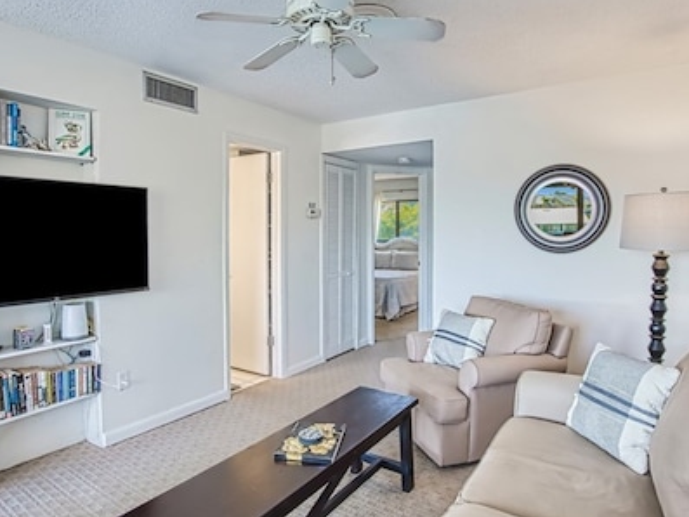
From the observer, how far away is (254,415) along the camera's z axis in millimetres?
3614

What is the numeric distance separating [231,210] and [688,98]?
12.1 feet

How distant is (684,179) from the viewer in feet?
11.0

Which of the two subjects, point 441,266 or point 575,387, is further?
point 441,266

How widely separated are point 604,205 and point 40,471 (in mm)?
3979

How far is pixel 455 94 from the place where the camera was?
3884mm

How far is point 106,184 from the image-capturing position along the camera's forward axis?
2.99m

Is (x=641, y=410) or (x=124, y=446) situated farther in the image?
(x=124, y=446)

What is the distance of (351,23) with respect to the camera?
81.7 inches

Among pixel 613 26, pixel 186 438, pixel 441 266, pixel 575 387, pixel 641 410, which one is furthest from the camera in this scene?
pixel 441 266

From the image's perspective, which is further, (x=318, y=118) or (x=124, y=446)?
(x=318, y=118)

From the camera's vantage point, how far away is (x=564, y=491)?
1.63m

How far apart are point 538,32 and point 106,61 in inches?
101

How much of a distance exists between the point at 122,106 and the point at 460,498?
2918 millimetres

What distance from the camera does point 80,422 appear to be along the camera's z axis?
3.12m

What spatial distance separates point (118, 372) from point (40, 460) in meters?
0.63

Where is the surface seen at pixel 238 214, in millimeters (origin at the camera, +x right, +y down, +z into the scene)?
(-1011, -423, 4655)

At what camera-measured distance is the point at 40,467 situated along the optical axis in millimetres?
2780

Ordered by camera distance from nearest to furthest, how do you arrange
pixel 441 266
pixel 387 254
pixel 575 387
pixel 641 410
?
pixel 641 410 < pixel 575 387 < pixel 441 266 < pixel 387 254

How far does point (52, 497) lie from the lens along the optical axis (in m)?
2.47

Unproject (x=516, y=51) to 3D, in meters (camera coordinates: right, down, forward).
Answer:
(1.03, -1.25, 2.97)

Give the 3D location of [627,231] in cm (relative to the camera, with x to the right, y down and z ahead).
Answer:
(164, -16, 290)

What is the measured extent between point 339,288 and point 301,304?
71cm
